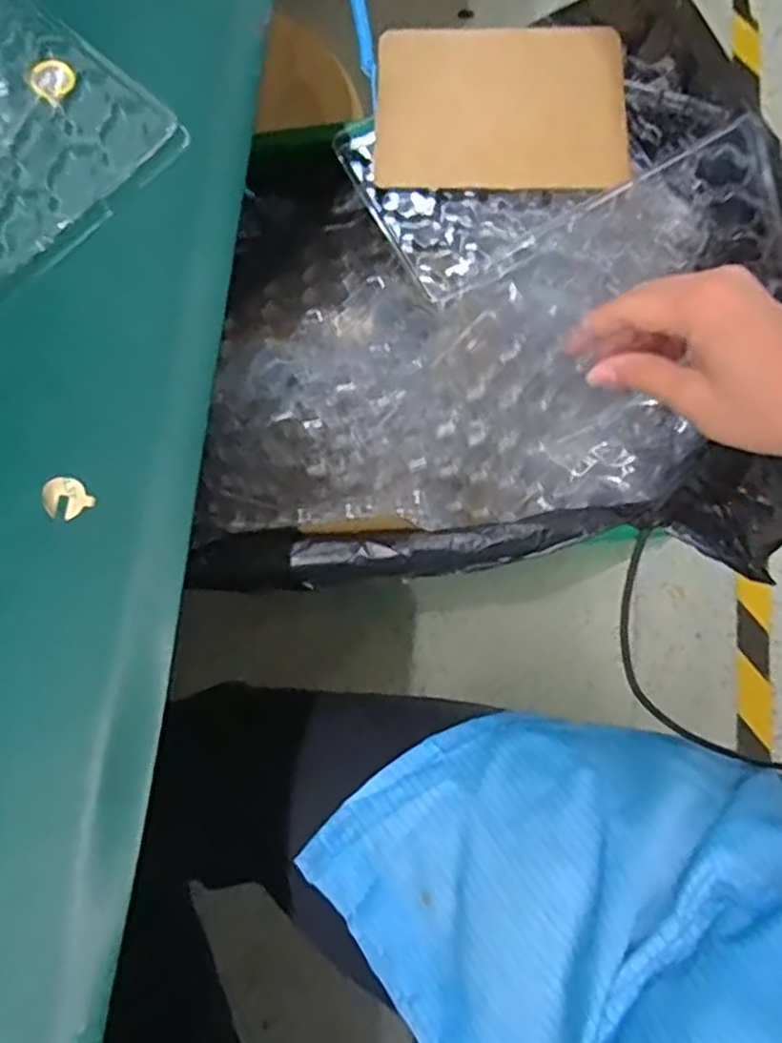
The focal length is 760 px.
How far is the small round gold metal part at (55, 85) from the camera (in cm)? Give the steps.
Edges: (36, 63), (68, 95)
Actual span ≈ 2.1 cm
Span in the image = √((68 - 36)² + (95 - 63)²) = 45 px
Distance from the camera = focal length × actual span / span in the image = 760 × 2.1 / 45 = 35.5 cm
